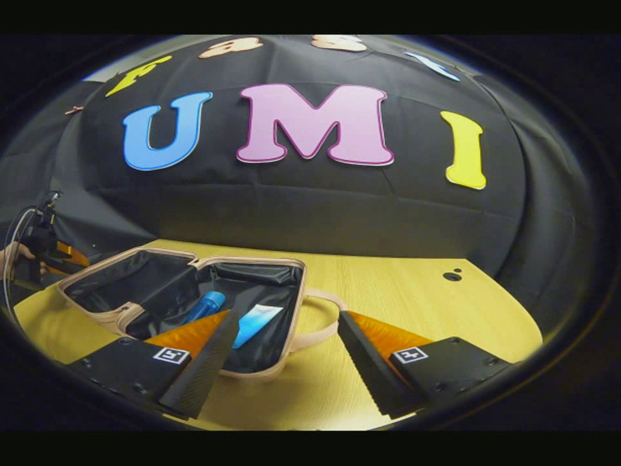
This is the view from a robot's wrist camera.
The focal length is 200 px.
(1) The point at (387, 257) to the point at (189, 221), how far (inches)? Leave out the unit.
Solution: 24.5
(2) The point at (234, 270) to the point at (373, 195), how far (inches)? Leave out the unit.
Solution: 15.0
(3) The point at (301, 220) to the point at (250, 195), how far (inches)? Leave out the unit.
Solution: 6.0
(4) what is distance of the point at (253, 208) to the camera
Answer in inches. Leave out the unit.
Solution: 19.6
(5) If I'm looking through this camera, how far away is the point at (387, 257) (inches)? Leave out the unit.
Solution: 21.6
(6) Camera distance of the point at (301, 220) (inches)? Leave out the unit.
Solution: 20.0
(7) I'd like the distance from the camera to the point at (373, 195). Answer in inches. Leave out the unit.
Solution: 18.3
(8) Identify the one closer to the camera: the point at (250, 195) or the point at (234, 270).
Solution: point at (234, 270)
